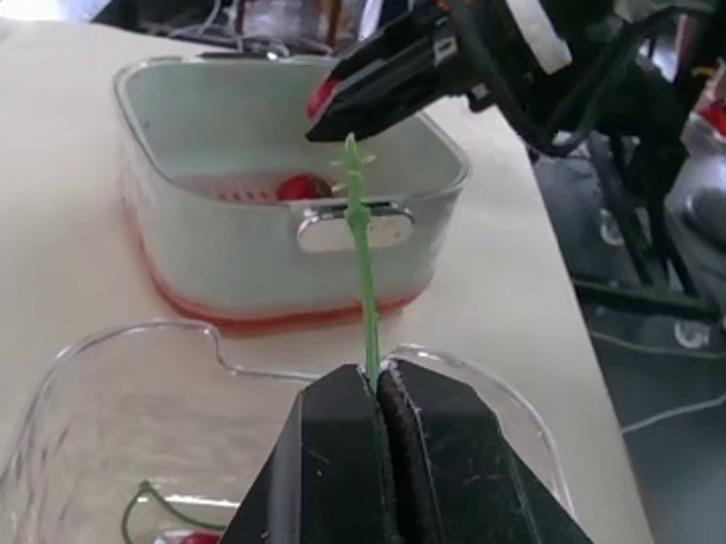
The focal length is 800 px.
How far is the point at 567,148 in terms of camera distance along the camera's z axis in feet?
1.084

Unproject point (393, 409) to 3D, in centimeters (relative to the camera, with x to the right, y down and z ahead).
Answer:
(0.3, 1.4, 7.9)

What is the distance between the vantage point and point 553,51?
30.2cm

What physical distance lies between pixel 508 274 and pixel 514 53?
6.16 inches

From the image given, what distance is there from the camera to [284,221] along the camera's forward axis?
318 mm

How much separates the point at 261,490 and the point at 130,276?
323mm

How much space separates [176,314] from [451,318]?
13.2 centimetres

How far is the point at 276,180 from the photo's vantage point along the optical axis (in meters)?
0.454

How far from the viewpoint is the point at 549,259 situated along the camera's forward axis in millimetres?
466

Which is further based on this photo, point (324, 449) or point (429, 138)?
point (429, 138)

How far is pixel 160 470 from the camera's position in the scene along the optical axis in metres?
0.280

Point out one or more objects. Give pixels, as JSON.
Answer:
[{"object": "thin green stem", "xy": [365, 274]}]

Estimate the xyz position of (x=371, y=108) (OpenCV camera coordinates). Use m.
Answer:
(0.003, -0.070, 0.350)

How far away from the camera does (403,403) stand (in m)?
0.079

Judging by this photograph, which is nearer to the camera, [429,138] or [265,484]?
[265,484]

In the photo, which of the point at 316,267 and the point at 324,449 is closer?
the point at 324,449

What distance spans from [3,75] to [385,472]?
1.807 ft

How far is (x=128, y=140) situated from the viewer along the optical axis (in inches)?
13.49
